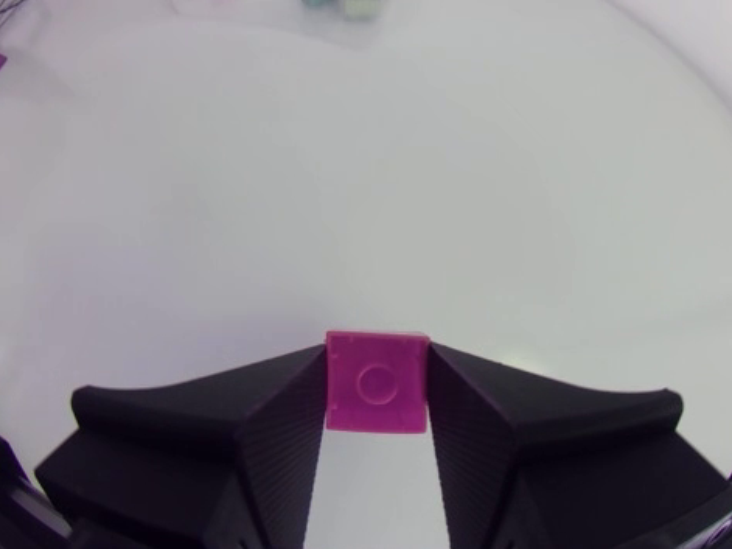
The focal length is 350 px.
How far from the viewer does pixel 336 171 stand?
214mm

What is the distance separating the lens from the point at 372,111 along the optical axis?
0.744 ft

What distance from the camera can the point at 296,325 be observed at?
0.625 feet

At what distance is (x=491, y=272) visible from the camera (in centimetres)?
20.3

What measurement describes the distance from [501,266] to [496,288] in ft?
0.047

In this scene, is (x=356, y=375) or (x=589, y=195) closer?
(x=356, y=375)

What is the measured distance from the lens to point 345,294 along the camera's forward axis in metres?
0.196

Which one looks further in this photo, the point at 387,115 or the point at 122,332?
the point at 387,115

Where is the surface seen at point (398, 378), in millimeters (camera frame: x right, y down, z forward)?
(10, 33, 110)

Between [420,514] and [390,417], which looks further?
[420,514]

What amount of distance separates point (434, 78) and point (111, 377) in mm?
310

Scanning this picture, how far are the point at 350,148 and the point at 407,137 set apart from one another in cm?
4.0

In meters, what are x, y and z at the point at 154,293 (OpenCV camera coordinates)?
(-0.130, 0.013, 0.190)

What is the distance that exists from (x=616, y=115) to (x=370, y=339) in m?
0.317

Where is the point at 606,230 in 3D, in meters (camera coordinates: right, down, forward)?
(0.176, -0.030, 0.214)

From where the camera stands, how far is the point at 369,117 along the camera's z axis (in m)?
0.225

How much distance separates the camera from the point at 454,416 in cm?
7.6

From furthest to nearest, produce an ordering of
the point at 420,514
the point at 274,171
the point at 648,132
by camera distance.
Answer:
1. the point at 648,132
2. the point at 274,171
3. the point at 420,514

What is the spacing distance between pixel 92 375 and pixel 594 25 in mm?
605

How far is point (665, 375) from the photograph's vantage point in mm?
189

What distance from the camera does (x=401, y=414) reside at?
0.360 feet

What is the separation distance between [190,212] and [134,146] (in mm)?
83

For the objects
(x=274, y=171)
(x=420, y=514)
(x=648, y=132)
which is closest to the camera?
(x=420, y=514)
